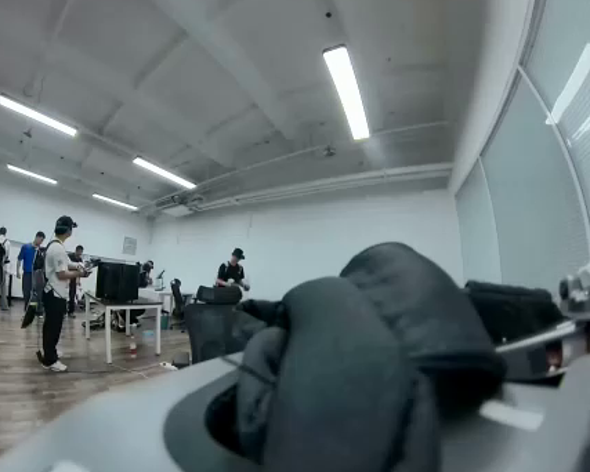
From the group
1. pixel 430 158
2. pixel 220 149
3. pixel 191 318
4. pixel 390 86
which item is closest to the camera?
pixel 191 318

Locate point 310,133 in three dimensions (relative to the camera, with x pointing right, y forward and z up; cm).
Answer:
(30.4, 379.8, 198.7)

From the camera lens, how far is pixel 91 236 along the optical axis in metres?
4.467

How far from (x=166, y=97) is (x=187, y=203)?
2718 millimetres

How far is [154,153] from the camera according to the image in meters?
3.867

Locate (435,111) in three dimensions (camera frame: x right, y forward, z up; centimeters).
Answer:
(235.8, 283.6, 208.9)

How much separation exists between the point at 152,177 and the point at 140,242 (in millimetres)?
2613

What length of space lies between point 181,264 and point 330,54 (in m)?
5.745

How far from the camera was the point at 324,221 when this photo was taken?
3935 millimetres

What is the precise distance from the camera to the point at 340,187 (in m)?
3.510

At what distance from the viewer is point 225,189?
502.6 cm

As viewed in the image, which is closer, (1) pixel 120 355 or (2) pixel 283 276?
(1) pixel 120 355

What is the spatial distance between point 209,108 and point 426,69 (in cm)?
334.8

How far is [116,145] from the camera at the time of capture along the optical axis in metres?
3.124

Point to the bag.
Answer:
[355, 424]

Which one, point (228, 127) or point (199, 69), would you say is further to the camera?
point (228, 127)

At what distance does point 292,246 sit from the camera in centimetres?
407.4

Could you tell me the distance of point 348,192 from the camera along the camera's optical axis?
387.9cm
